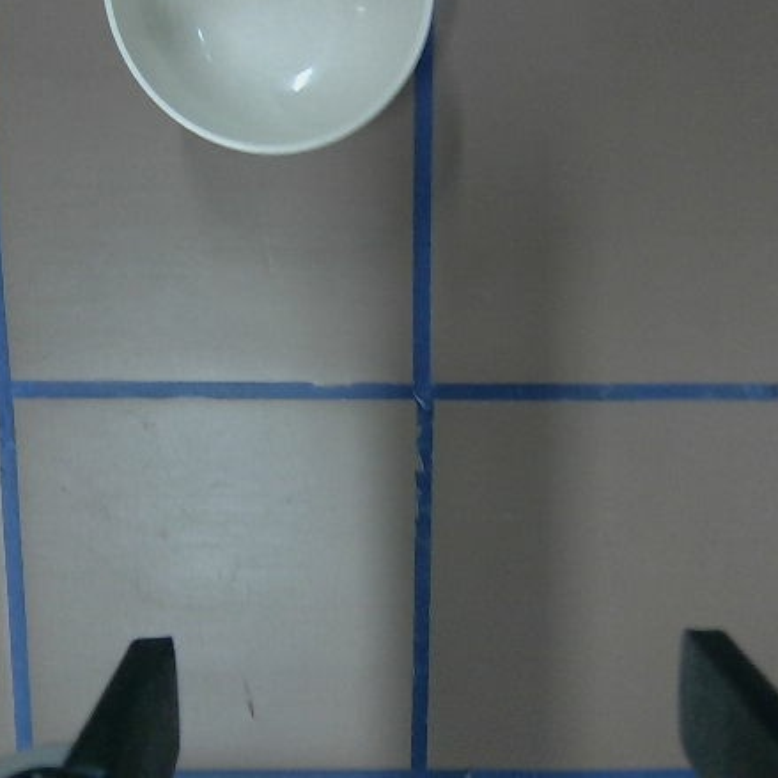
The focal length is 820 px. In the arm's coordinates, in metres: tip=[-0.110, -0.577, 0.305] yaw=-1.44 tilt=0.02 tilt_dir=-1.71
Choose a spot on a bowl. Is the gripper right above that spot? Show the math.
Bowl: pixel (273, 38)
Going straight down, the gripper lands at: (373, 391)
Offset right in the image ~ -0.050 m
Offset up in the image ~ 0.195 m
Image right, in the arm's axes = (cos(yaw), sin(yaw)) = (cos(-1.44), sin(-1.44)) = (0.130, -0.991)
Image up, in the arm's axes = (-sin(yaw), cos(yaw)) = (0.991, 0.130)
Move = offset right * image right + offset up * image up = -0.050 * (0.130, -0.991) + 0.195 * (0.991, 0.130) = (0.187, 0.075) m
New position = tip + move = (-0.110, -0.577) + (0.187, 0.075) = (0.077, -0.502) m
Length of the move = sqrt(0.187**2 + 0.075**2) = 0.201 m
Lined up (within 0.02 m)? 0.201 >= 0.02, so no
